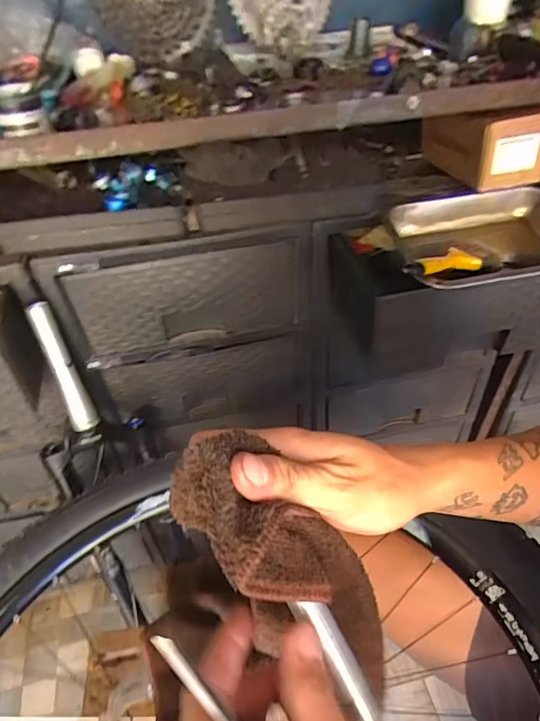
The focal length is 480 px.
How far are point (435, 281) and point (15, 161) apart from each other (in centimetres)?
46.5

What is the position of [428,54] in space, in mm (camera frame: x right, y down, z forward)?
(241, -434, 818)

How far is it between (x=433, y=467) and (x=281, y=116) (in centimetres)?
46.4

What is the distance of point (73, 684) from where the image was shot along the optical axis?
938mm

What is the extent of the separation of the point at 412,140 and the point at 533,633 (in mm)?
758

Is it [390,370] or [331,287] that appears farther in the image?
[331,287]

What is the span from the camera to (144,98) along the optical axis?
0.65 m

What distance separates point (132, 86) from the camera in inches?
25.94

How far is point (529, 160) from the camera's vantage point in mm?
718

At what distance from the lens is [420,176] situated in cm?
78.9

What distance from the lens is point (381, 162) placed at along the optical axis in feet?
2.69

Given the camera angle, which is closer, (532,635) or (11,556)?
(532,635)

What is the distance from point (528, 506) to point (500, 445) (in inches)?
2.15

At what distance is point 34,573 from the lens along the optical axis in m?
0.52

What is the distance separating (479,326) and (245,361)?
0.36 m

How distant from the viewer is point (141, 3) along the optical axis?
79.6 centimetres

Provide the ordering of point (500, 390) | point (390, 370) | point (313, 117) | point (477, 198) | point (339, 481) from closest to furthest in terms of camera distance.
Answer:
point (339, 481), point (313, 117), point (390, 370), point (477, 198), point (500, 390)

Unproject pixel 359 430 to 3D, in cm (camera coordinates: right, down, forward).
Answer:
(19.2, 16.0, 99.7)

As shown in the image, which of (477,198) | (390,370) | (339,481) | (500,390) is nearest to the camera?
(339,481)

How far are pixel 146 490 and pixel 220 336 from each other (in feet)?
0.93

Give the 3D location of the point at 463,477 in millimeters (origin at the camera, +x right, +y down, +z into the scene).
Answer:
(118, 73, 275)

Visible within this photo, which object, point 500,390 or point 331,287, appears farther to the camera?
point 500,390

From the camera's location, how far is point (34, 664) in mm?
948
